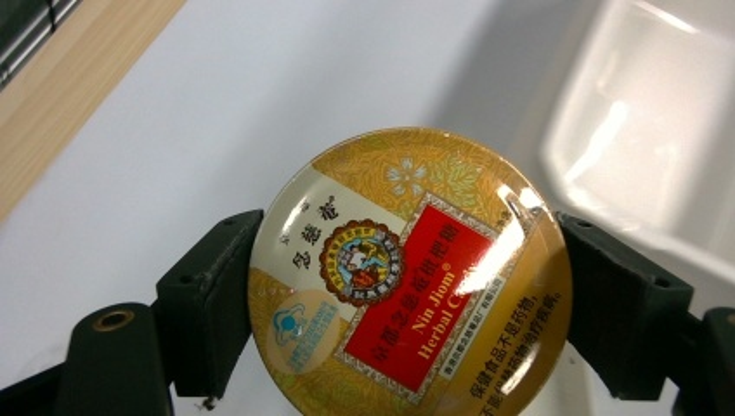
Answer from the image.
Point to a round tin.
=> [409, 276]
